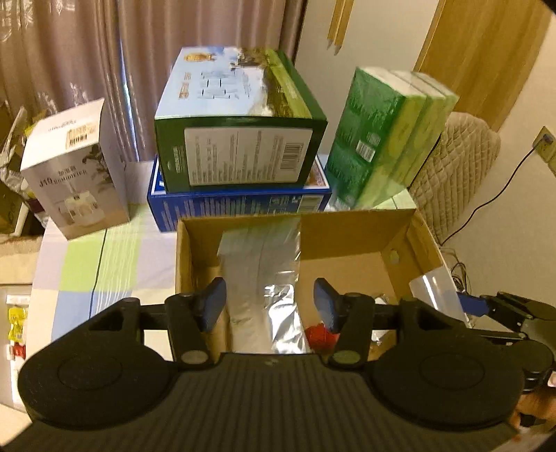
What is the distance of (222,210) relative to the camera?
15.05 inches

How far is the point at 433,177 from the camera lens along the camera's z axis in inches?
24.06

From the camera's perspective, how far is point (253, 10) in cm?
86.8

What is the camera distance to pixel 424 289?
0.207 metres

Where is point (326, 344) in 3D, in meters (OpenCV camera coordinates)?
(0.072, 0.161, 0.308)

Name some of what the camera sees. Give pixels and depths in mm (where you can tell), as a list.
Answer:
- silver foil bag [260,277]
- flat blue box [240,204]: 378 mm
- white box [73,174]: 274 mm
- open cardboard box [347,236]: 370 mm
- green-and-white carton [240,138]: 288 mm

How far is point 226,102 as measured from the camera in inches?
10.79

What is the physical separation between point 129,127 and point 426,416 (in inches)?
60.72

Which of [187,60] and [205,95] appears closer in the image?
[205,95]

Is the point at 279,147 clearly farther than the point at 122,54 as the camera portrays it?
No

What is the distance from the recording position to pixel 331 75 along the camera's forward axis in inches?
30.64

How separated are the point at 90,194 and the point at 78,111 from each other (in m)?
0.135

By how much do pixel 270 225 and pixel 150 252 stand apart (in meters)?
0.211

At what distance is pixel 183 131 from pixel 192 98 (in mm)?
46

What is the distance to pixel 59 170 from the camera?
25.6cm

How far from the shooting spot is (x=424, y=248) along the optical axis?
326 mm

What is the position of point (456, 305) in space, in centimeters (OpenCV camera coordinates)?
(17.5, 8.0, 19.0)

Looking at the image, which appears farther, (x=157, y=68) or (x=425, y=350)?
(x=157, y=68)
